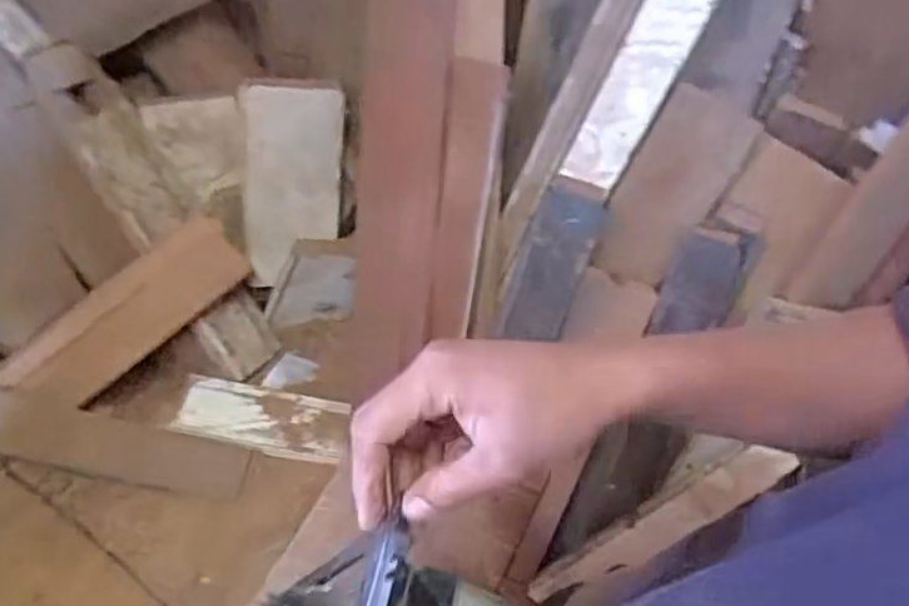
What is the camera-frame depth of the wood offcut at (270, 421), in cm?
137.8
